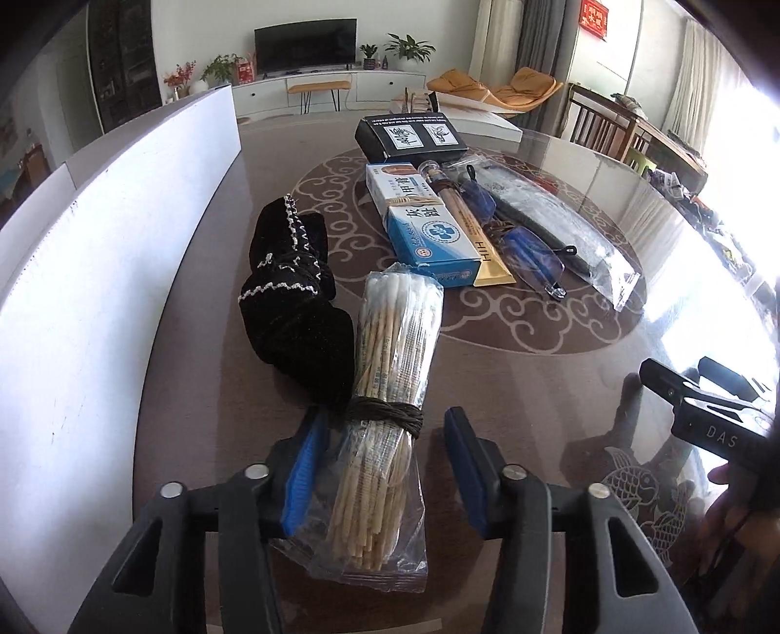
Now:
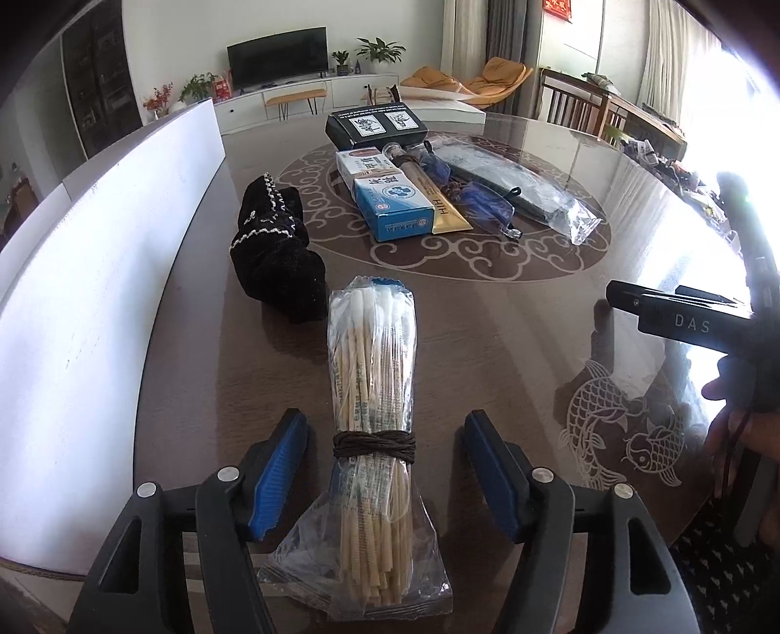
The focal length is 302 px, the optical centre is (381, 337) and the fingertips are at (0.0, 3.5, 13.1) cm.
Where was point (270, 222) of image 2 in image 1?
[291, 270]
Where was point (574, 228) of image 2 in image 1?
[616, 288]
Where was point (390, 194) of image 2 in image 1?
[432, 234]
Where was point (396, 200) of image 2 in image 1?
[438, 245]
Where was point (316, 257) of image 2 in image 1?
[345, 321]
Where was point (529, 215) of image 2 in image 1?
[573, 269]
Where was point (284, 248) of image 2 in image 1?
[308, 316]
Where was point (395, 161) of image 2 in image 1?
[434, 185]
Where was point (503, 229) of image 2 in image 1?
[548, 288]
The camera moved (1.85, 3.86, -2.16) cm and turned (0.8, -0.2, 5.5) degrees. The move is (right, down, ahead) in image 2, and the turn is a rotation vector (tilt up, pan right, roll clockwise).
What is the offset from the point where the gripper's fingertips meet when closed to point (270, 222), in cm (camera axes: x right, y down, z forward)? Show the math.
Same point in image 1: (291, 270)
Lens distortion: too large to triangulate
Depth by eye ~ 14.8 cm
Right of the camera ~ -6.0 cm
Down from the camera ~ -6.3 cm
Offset = (right, down, depth) - fingertips = (-6.0, -6.3, 14.8) - (0.0, 3.5, 13.1) = (-6.0, -9.8, 1.7) cm
Between the fingers? no
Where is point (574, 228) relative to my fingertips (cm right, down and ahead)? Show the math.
Same point in image 1: (616, 288)
Lens distortion: too large to triangulate
Depth by eye ~ 20.8 cm
Right of the camera ~ 16.6 cm
Down from the camera ~ -9.4 cm
Offset = (right, down, depth) - fingertips = (16.6, -9.4, 20.8) - (0.0, 3.5, 13.1) = (16.6, -12.9, 7.7) cm
Between the fingers? no
